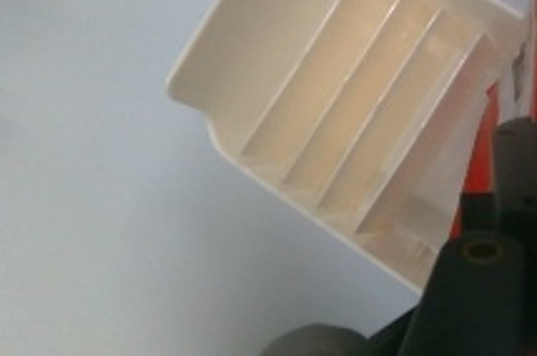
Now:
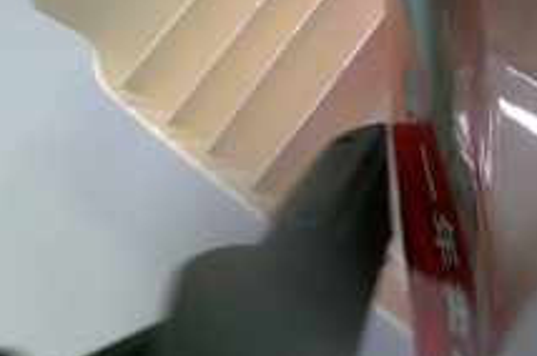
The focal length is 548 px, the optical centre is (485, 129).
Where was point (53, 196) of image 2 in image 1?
[174, 238]
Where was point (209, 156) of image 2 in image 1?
[318, 208]
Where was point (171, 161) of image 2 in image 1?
[271, 203]
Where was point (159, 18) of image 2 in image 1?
[263, 93]
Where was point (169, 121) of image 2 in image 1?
[283, 181]
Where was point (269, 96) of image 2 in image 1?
[363, 154]
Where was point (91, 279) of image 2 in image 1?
[214, 305]
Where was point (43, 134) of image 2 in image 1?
[159, 185]
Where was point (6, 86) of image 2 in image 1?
[122, 146]
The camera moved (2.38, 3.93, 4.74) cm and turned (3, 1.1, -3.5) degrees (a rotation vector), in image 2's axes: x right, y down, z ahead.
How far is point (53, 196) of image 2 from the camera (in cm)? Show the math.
In image 1: (174, 238)
Lens distortion: small
Without the rotation = (174, 238) rotated by (-3, -1.1, 3.5) degrees = (149, 250)
Parallax in x = 149 - 53 = 96 px
Pixels from centre = 149 - 485 = -336 px
Depth = (focal length * move right - pixels from centre * move ahead) / parallax = (548 * 2.38 - (-336) * 4.74) / 96 = (1304.24 - (-1592.64)) / 96 = 2896.88 / 96 = 30.2 cm
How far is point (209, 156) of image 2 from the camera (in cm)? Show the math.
In image 1: (318, 208)
Lens distortion: small
Without the rotation = (318, 208) rotated by (-3, -1.1, 3.5) degrees = (299, 227)
Parallax in x = 299 - 209 = 90 px
Pixels from centre = 299 - 485 = -186 px
Depth = (focal length * move right - pixels from centre * move ahead) / parallax = (548 * 2.38 - (-186) * 4.74) / 90 = (1304.24 - (-881.64)) / 90 = 2185.88 / 90 = 24.3 cm
